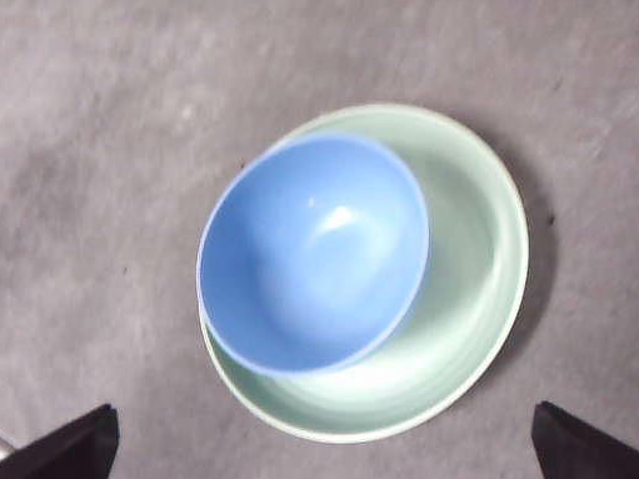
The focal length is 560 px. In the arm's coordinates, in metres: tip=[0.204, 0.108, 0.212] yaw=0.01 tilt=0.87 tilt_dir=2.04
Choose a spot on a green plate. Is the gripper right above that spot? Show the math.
Green plate: pixel (458, 324)
Where the gripper would land: (503, 476)
Offset right in the picture ≈ -0.012 m
Offset up in the picture ≈ 0.077 m
Picture right, in the arm's axes = (cos(yaw), sin(yaw)) = (cos(0.01), sin(0.01)) = (1.000, 0.010)
Picture up, in the arm's axes = (-sin(yaw), cos(yaw)) = (-0.010, 1.000)
Move = offset right * picture right + offset up * picture up = -0.012 * (1.000, 0.010) + 0.077 * (-0.010, 1.000) = (-0.013, 0.077) m
Goal = tip + move = (0.204, 0.108) + (-0.013, 0.077) = (0.191, 0.185) m
Distance to move = sqrt((-0.013)^2 + 0.077^2) = 0.078 m
Lined up (within 0.02 m)? 0.078 >= 0.02, so no
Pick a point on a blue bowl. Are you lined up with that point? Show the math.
Blue bowl: pixel (313, 250)
Where the gripper would land: (503, 476)
Offset right in the picture ≈ -0.098 m
Offset up in the picture ≈ 0.136 m
Picture right, in the arm's axes = (cos(yaw), sin(yaw)) = (cos(0.01), sin(0.01)) = (1.000, 0.010)
Picture up, in the arm's axes = (-sin(yaw), cos(yaw)) = (-0.010, 1.000)
Move = offset right * picture right + offset up * picture up = -0.098 * (1.000, 0.010) + 0.136 * (-0.010, 1.000) = (-0.099, 0.135) m
Goal = tip + move = (0.204, 0.108) + (-0.099, 0.135) = (0.105, 0.243) m
Distance to move = sqrt((-0.099)^2 + 0.135^2) = 0.167 m
Lined up (within 0.02 m)? 0.167 >= 0.02, so no
